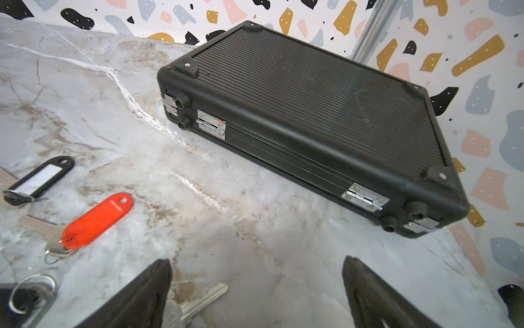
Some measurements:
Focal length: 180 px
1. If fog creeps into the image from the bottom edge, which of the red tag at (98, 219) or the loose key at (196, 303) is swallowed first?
the loose key
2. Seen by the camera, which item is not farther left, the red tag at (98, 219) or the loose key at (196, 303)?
the loose key
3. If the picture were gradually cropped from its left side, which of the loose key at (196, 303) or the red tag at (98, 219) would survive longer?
the loose key
